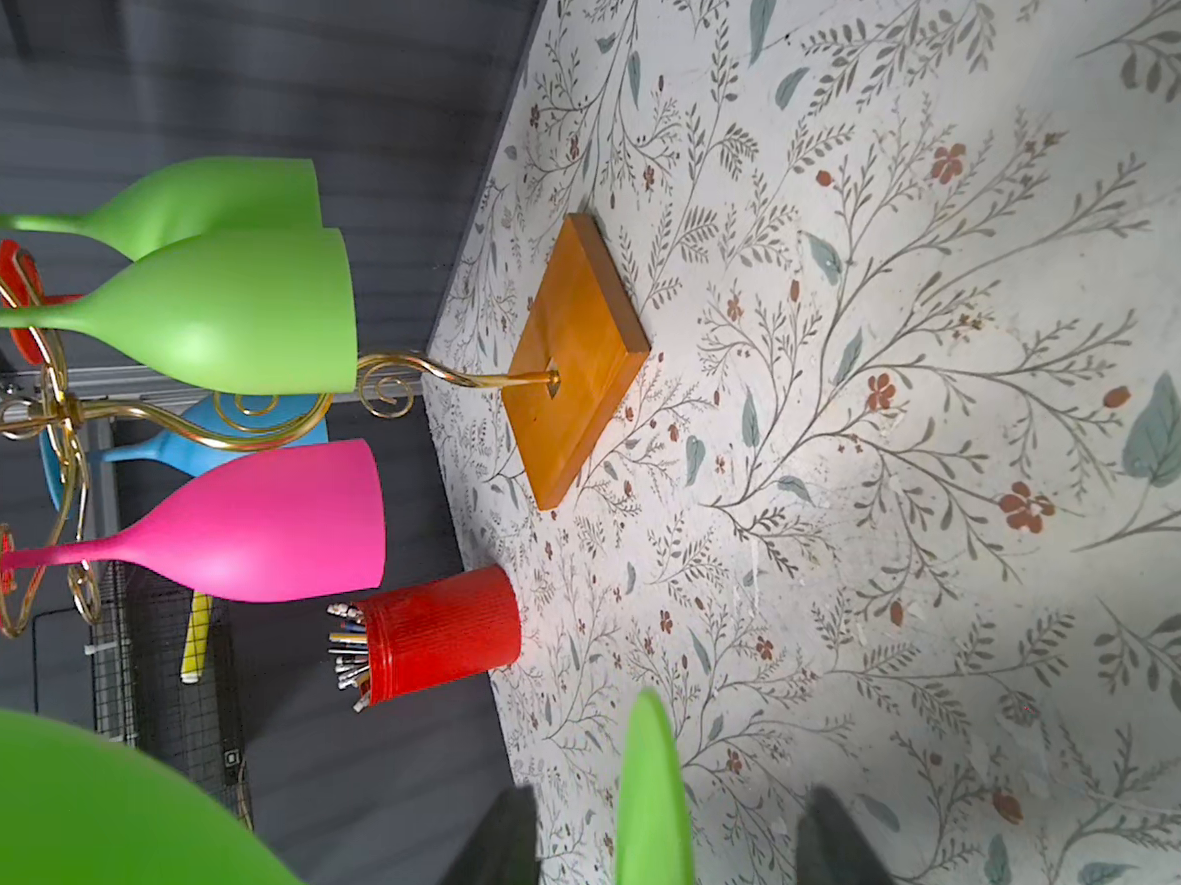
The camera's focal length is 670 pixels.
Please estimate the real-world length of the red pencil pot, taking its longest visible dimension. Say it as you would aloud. fifteen centimetres
